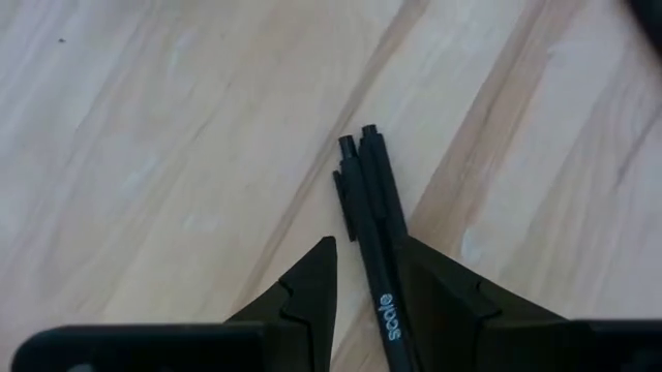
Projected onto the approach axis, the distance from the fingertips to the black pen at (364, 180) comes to 3.2 centimeters.
